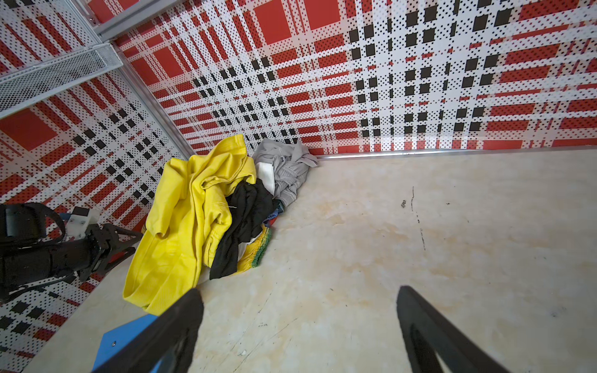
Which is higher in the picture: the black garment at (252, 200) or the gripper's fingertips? the black garment at (252, 200)
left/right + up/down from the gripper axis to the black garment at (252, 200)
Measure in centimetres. left 10.1, down 14.7
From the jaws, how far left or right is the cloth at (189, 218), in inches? left 9.0
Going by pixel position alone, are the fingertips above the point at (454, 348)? yes
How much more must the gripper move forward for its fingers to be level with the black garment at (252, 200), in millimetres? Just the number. 325
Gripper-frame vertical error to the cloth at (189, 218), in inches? down 6.8
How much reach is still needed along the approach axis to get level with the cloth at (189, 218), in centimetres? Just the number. 30.0
